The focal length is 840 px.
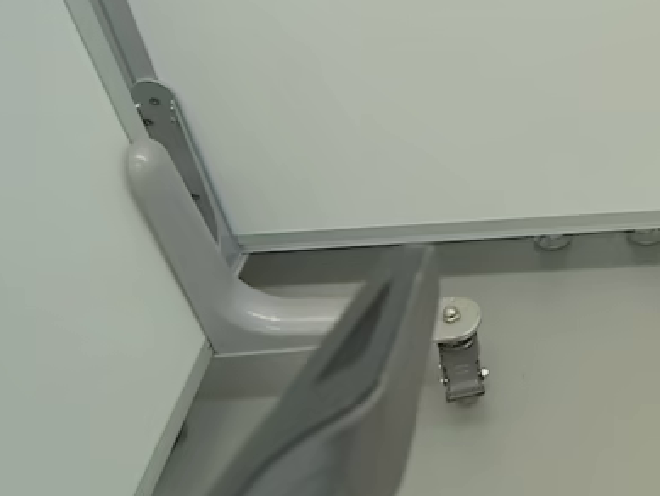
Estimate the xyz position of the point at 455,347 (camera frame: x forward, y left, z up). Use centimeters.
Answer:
(65.9, -9.8, -7.9)

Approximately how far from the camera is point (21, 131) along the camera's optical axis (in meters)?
0.510

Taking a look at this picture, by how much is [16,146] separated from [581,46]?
0.381 metres

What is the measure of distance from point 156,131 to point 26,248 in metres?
0.250

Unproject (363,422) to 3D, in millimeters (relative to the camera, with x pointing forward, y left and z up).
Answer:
(84, -4, -17)

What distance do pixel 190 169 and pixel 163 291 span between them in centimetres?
14.7

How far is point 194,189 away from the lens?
2.510 ft

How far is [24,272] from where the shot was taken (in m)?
0.508

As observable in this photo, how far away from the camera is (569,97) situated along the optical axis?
64.2 cm

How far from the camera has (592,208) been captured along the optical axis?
0.703m

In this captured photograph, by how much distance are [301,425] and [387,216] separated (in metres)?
0.676

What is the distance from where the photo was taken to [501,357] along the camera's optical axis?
2.350ft

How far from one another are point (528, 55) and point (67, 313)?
1.183 ft

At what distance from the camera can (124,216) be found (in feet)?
1.976

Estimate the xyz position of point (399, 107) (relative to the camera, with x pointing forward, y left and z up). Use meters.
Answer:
(0.682, -0.056, 0.113)

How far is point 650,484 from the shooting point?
0.580 metres

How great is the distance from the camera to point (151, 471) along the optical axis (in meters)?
0.615
